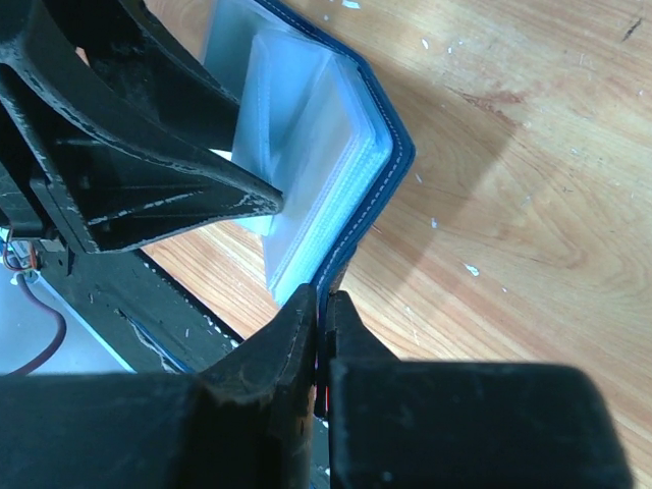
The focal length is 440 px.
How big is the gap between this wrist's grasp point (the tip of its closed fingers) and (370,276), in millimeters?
77

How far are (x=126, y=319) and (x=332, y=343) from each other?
1.069 ft

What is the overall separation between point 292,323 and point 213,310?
0.704 ft

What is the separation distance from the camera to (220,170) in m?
0.168

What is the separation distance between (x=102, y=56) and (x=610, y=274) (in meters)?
0.210

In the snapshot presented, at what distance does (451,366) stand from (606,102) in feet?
0.496

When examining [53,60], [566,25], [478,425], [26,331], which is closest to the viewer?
[478,425]

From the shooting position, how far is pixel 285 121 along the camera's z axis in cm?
19.0

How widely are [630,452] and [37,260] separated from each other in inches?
18.86

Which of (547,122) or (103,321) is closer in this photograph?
(547,122)

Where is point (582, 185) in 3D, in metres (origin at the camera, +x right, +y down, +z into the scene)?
(0.094, -0.022, 0.156)

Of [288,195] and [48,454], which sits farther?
[288,195]

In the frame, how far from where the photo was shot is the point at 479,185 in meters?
0.177

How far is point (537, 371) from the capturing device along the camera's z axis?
3.4 cm

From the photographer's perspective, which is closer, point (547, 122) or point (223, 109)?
point (547, 122)

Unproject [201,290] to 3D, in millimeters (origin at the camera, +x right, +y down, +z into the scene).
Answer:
(-87, 32, 308)

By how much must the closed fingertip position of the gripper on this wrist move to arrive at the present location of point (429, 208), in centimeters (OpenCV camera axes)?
(4.7, -3.3, 4.3)

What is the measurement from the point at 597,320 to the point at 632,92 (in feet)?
0.281

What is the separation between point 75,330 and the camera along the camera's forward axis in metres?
0.438

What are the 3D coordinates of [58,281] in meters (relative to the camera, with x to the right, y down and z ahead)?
(-0.254, 0.035, 0.421)

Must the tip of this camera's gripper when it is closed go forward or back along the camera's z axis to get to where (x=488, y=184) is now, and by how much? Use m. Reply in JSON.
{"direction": "forward", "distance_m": 0.026}

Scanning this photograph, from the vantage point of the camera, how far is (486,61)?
161 millimetres

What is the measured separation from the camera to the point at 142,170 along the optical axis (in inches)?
6.43

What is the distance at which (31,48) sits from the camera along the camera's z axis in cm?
10.3

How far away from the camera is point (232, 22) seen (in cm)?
20.2

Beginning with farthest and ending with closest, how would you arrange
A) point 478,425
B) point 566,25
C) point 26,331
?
point 26,331 → point 566,25 → point 478,425

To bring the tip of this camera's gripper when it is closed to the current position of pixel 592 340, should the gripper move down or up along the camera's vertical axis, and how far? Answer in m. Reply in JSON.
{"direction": "down", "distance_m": 0.022}
